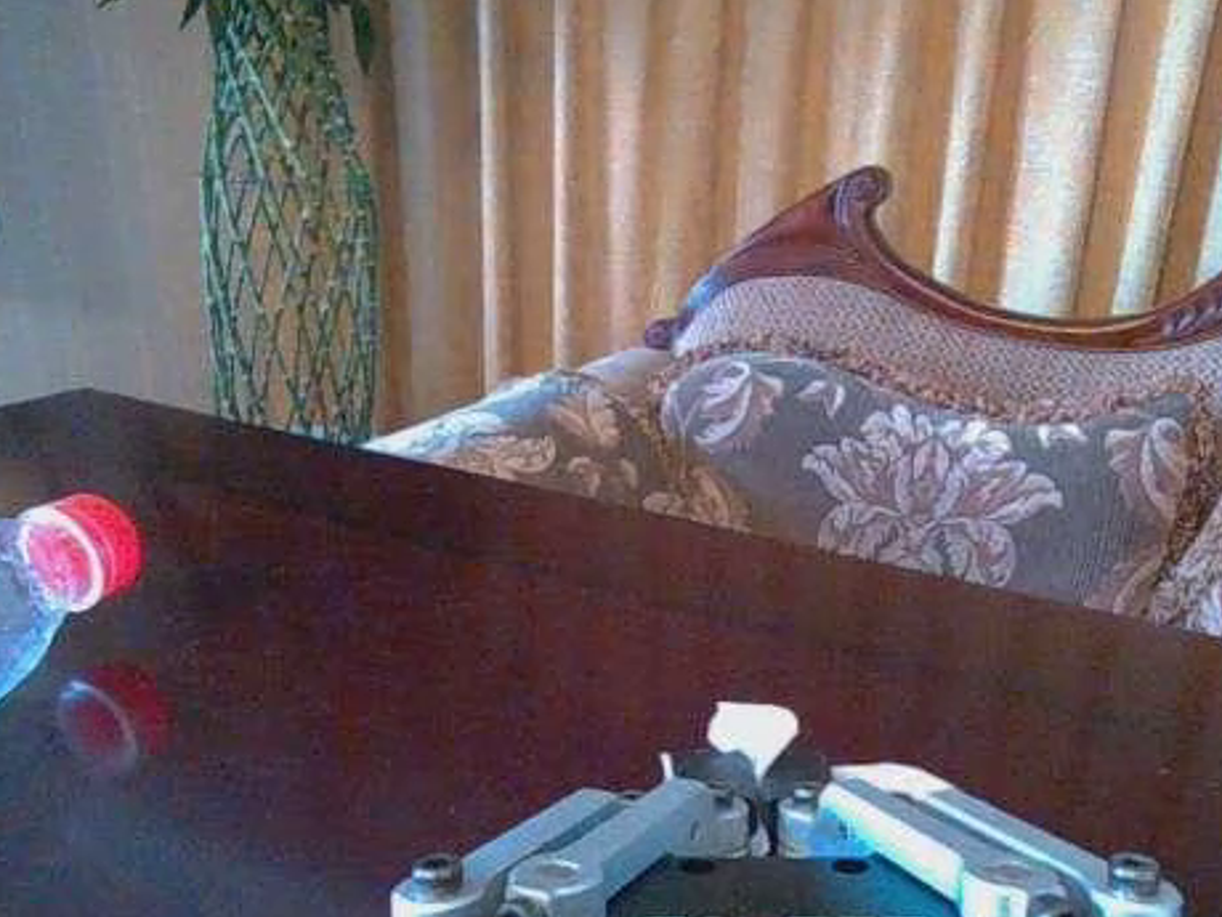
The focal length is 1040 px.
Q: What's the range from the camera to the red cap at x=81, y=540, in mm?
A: 293 millimetres
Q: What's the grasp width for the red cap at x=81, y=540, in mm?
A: 32 millimetres
